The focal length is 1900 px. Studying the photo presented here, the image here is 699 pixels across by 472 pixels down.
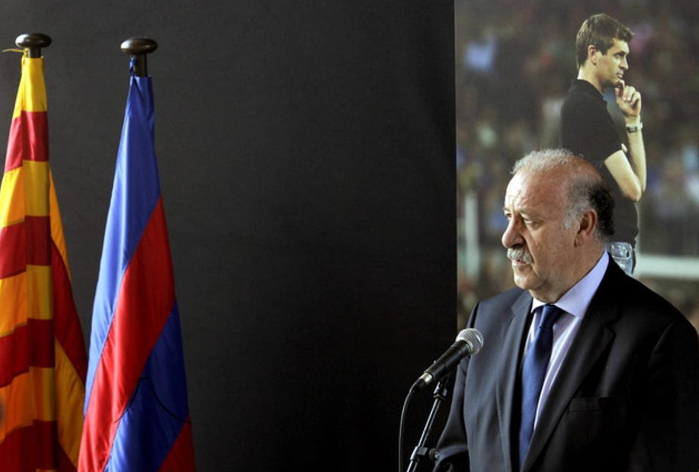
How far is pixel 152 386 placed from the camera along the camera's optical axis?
591 cm

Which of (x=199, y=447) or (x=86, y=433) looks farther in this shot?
(x=199, y=447)

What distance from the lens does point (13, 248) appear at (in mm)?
6430

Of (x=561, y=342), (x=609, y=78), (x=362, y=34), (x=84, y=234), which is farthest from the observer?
(x=84, y=234)

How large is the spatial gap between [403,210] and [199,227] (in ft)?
3.91

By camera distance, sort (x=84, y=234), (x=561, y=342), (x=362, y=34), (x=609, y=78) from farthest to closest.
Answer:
(x=84, y=234)
(x=362, y=34)
(x=609, y=78)
(x=561, y=342)

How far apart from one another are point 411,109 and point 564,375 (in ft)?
7.01

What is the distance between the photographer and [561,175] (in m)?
4.32

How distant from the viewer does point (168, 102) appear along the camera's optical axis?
7250 millimetres

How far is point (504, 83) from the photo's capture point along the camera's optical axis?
5649mm

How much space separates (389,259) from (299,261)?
47cm

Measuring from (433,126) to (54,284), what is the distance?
1.47 metres

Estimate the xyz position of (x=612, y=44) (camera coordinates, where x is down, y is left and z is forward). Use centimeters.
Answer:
(-52, -72, 519)

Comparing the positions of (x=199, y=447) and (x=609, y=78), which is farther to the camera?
(x=199, y=447)

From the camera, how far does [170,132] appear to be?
23.8 ft

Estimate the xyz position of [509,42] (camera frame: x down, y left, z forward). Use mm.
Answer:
(-568, -472, 5594)

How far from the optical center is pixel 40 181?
6.50 m

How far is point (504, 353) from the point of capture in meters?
4.55

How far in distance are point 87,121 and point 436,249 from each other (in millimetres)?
2064

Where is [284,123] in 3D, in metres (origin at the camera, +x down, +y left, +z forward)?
(-0.40, 0.23, 6.73)

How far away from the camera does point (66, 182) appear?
25.5 feet

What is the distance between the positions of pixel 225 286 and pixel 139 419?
4.35ft

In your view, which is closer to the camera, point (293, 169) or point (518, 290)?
point (518, 290)
